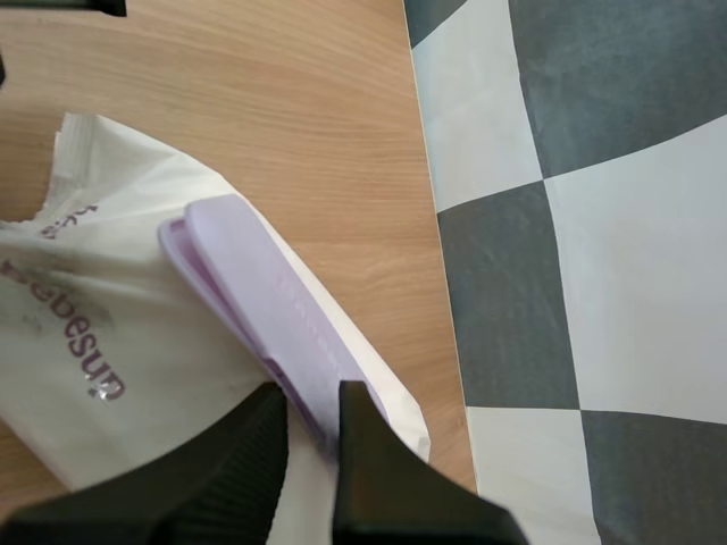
Determine whether the spot at pixel (511, 278) is positioned at a distance of less than 80 centimeters from the camera. Reply YES or NO.

YES

Give me the range from the camera to the spot at pixel (378, 147). Report lengths in cm.

32

What is the distance between the camera and the spot at pixel (531, 511) in cm?

30

Please report the distance between the lens and the spot at pixel (302, 147). Report lengths in cm.

28

I need to know if the spot at pixel (301, 367) is closer than 20 centimeters to the camera. Reply YES or NO.

YES

which is deeper the spot at pixel (185, 77) or the spot at pixel (323, 68)

spot at pixel (323, 68)

